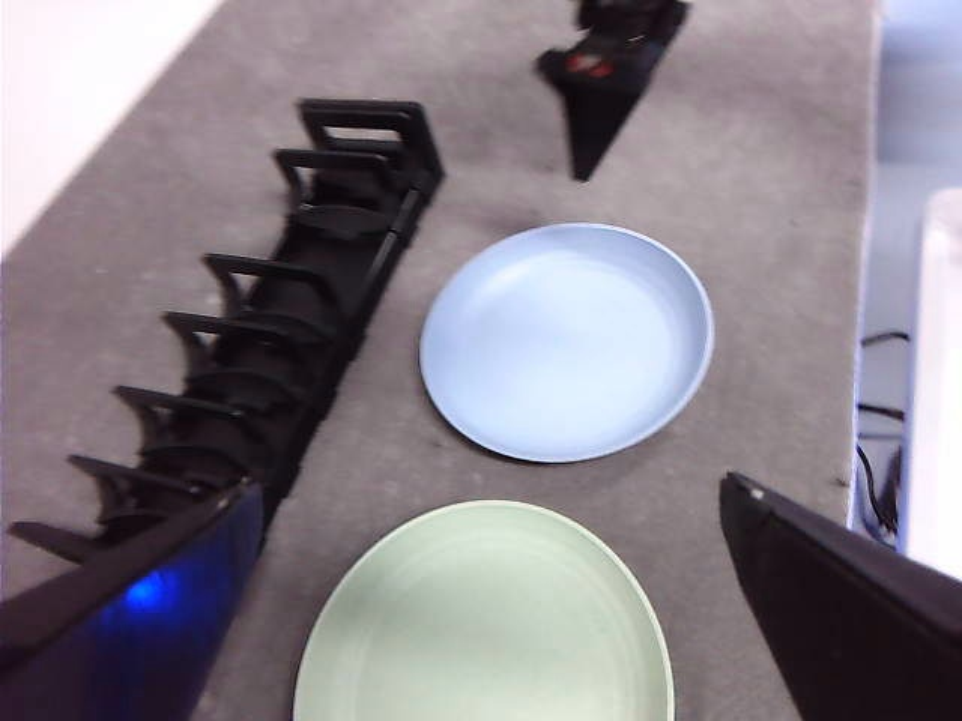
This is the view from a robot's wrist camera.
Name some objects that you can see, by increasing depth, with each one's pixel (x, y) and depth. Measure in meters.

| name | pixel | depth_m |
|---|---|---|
| black dish rack | [136, 631] | 0.074 |
| light green plate | [495, 610] | 0.396 |
| light blue plate | [561, 343] | 0.489 |

